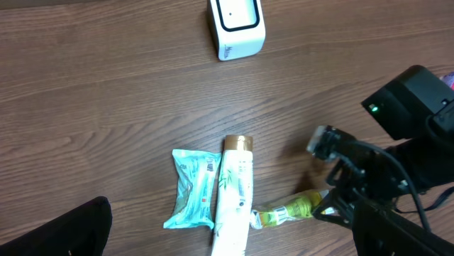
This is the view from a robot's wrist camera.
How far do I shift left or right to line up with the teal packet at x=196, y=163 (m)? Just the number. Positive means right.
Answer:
-0.053
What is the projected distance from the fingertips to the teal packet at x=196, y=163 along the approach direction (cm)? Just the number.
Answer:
24.6
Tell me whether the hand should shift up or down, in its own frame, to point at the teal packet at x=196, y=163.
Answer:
down
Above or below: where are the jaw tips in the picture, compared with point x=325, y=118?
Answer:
below
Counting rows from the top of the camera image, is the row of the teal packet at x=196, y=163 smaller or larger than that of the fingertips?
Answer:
smaller
